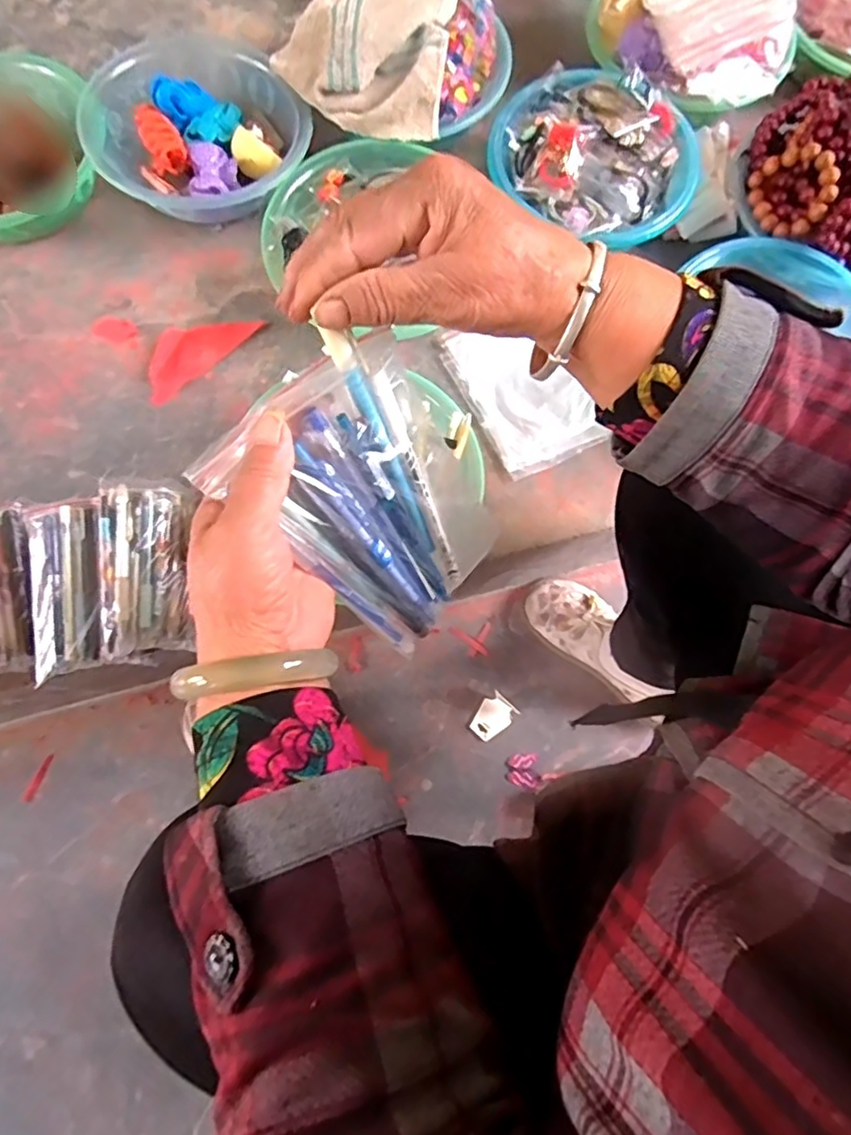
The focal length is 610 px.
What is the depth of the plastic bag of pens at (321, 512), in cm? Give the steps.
Edges: (263, 397), (477, 566)
True size ~ 14.5 cm
Size in the image = sqrt((477 - 263)**2 + (566 - 397)**2) = 273 px
Depth = focal length * true size / size in the image = 610 * 14.5 / 273 = 32.4 cm
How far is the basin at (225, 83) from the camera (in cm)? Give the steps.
Edges: (76, 127), (312, 127)
True size ~ 26.7 cm
Size in the image = 312 - 76 = 236 px
Depth = focal length * true size / size in the image = 610 * 26.7 / 236 = 69.0 cm
